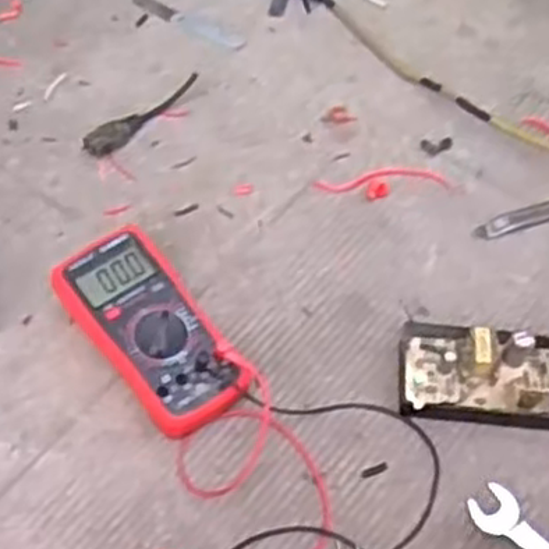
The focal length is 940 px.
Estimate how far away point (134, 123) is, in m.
0.95
